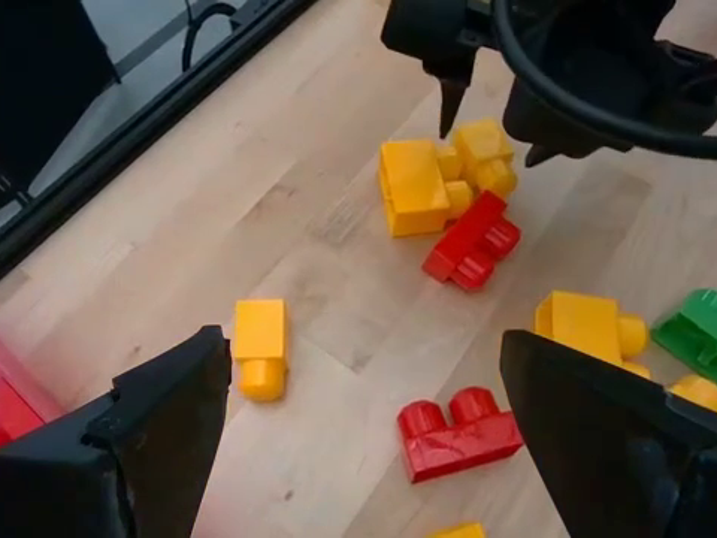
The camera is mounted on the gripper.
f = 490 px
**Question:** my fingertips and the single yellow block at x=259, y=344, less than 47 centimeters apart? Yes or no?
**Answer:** Yes.

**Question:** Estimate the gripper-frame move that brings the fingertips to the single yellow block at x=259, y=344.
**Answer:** 0.047 meters to the left; 0.085 meters down; 0.165 meters forward.

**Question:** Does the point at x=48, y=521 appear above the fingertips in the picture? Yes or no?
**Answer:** No.

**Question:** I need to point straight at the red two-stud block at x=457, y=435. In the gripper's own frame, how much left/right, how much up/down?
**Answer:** 0.066 meters to the right; 0.119 meters down.

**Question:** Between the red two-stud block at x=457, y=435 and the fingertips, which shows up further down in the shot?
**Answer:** The red two-stud block at x=457, y=435.

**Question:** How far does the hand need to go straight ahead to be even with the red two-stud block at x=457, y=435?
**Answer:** 0.123 meters.

